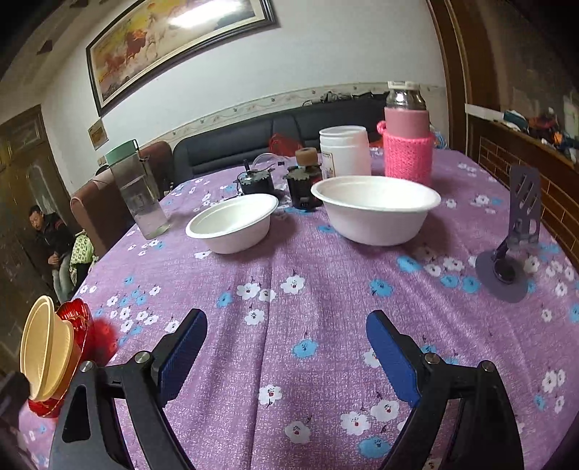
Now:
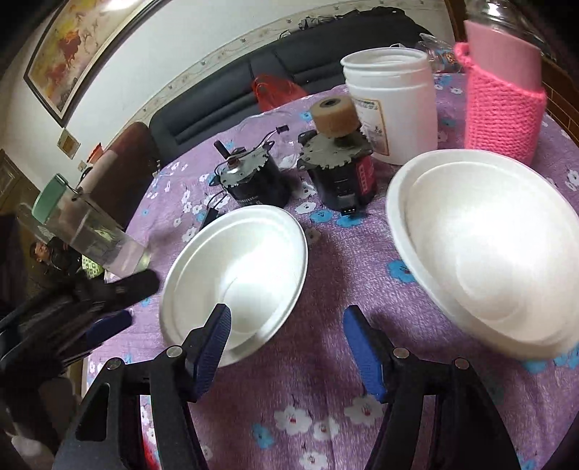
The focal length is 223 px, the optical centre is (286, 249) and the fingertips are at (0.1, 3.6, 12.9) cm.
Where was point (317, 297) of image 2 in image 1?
[277, 235]
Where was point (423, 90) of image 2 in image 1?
[359, 148]
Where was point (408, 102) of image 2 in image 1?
[348, 155]
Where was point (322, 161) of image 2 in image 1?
[295, 176]
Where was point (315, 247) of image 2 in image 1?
[282, 221]
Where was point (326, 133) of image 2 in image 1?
[301, 164]
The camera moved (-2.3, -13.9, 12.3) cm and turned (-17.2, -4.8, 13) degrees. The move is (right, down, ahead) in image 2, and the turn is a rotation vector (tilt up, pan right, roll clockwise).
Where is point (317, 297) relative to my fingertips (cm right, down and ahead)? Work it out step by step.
Same point in image 1: (277, 235)
Lens distortion: small
With the camera's turn undone = (277, 235) rotated by (17.2, 4.8, -13) degrees = (285, 165)
Disparity in y = 165 − 297 = -132 px
Pixels from centre = 165 − 249 = -84 px
Depth = (focal length × move down − pixels from centre × move ahead) ÷ disparity = (223 × (-13.9) − (-84) × 12.3) ÷ (-132) = (-3099.7 − (-1033.2)) ÷ (-132) = -2066.5 ÷ (-132) = 15.7 cm
Right of the camera = (x − centre x) × depth ÷ focal length = (317 − 286) × 15.7 ÷ 223 = 2.2 cm
Down from the camera = (y − centre y) × depth ÷ focal length = (297 − 249) × 15.7 ÷ 223 = 3.4 cm
From the fingertips = (right, down, depth) − fingertips = (2.2, 3.4, 15.7) − (0.1, 3.6, 12.9) = (2.1, -0.2, 2.8) cm
Would the fingertips close on that exact spot? no
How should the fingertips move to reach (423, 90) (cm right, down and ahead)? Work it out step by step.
Same point in image 1: (359, 148)
Lens distortion: too large to triangulate
Depth ≈ 11.7 cm
Right of the camera ≈ 11.0 cm
Down from the camera ≈ -12.7 cm
From the fingertips = (right, down, depth) − fingertips = (11.0, -12.7, 11.7) − (0.1, 3.6, 12.9) = (10.9, -16.3, -1.2) cm
Would the fingertips close on that exact spot? no
